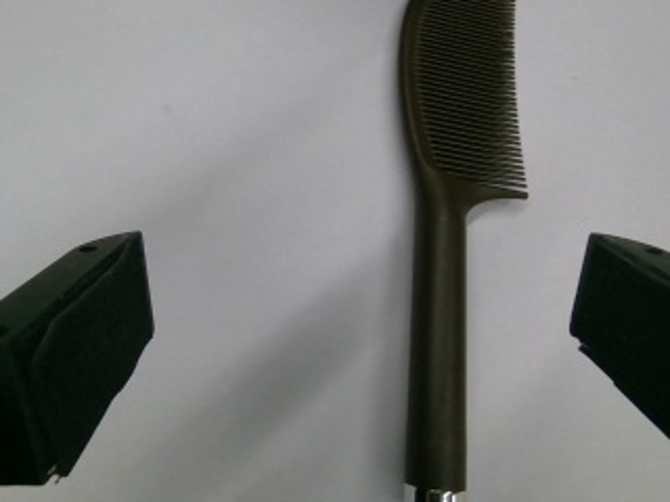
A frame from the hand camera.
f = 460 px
For this photo, is the spot at (436,289) or the spot at (411,30) closer to the camera?
The spot at (436,289).
Distance of the comb @ (438,314) from the lens?
About 15.3 centimeters.
i need the depth for the spot at (608,425)
About 16.6 centimeters.
distance camera the spot at (124,180)
About 16.7 centimeters.
How far does the spot at (151,90) lie from the point of view of this shot?
About 17.6 centimeters.
